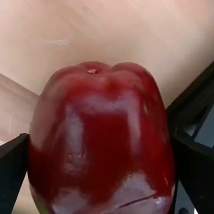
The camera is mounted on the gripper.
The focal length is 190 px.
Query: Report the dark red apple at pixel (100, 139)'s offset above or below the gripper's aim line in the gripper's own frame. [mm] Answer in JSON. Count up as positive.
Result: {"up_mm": 19}
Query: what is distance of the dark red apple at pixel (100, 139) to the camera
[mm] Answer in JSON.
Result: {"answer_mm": 73}
